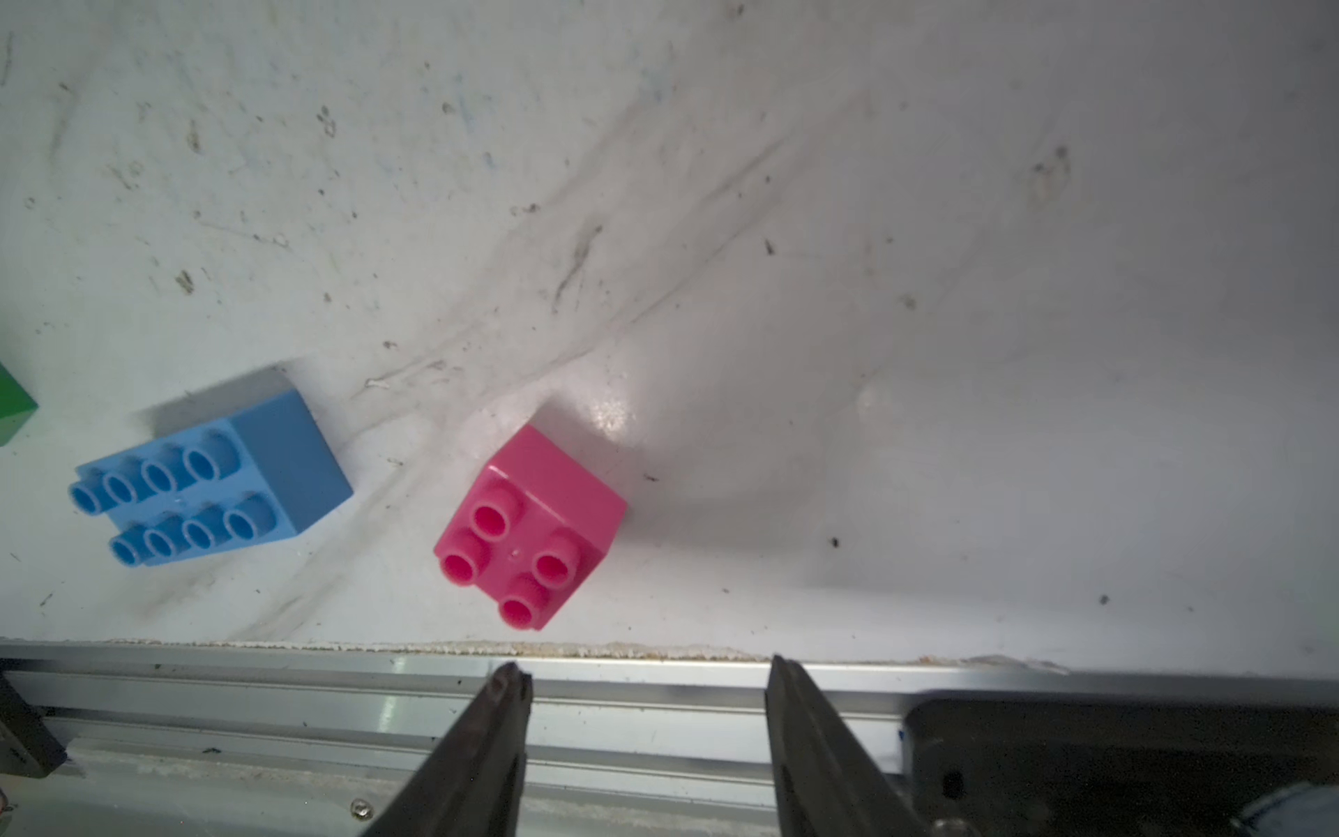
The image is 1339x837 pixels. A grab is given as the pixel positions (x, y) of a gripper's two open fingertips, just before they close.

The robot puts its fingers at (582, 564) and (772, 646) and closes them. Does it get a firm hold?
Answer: No

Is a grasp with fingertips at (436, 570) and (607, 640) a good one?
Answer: No

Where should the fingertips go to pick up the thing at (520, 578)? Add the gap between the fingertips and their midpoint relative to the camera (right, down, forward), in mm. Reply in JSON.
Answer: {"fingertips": [[451, 446], [628, 584]], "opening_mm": 54, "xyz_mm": [-27, 23, 117]}

